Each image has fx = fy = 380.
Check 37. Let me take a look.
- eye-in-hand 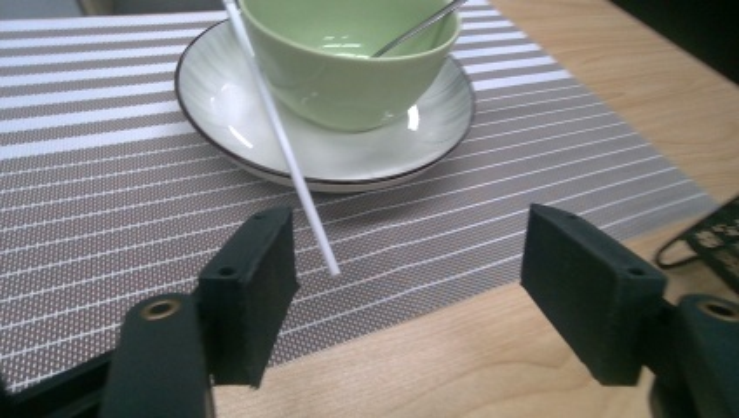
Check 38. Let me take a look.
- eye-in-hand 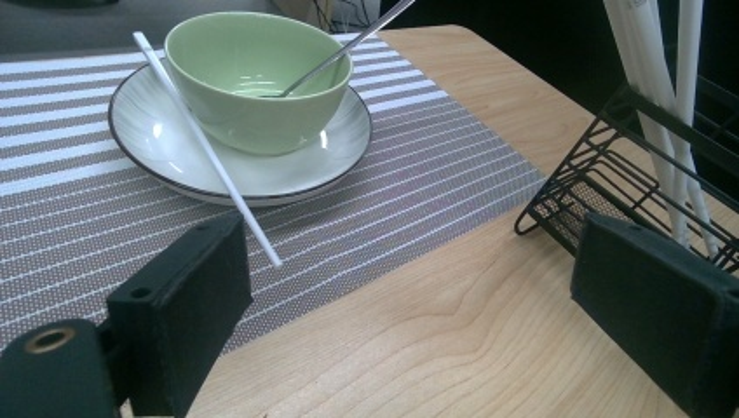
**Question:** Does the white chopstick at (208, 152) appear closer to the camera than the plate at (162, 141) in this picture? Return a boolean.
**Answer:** True

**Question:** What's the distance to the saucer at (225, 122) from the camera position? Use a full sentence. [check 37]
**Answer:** Along the camera's viewing axis, the saucer at (225, 122) is 8.9 inches out.

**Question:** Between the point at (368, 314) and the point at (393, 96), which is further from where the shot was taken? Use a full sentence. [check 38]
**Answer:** Of the two, the point at (393, 96) and the point at (368, 314), the farther is the point at (393, 96).

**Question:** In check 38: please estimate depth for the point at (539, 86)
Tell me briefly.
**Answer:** The depth of the point at (539, 86) is 18.8 inches.

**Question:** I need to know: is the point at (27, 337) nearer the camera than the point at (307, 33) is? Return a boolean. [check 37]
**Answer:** True

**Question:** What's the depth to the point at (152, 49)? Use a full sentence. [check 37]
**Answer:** Looking through the camera, the point at (152, 49) is about 11.0 inches away.

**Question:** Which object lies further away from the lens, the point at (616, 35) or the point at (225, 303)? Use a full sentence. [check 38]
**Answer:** Of the point at (616, 35) and the point at (225, 303), the one sitting further away is the point at (616, 35).

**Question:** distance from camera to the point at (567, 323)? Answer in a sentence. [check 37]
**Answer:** The distance from the camera to the point at (567, 323) comes out to 3.4 inches.

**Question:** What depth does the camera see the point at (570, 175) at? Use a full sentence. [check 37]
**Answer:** Seen from the camera, the point at (570, 175) lies at a depth of 10.0 inches.

